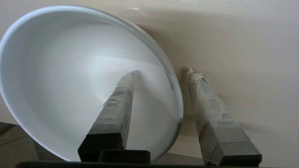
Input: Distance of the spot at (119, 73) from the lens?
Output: 17 cm
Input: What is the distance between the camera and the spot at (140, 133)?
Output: 17 cm
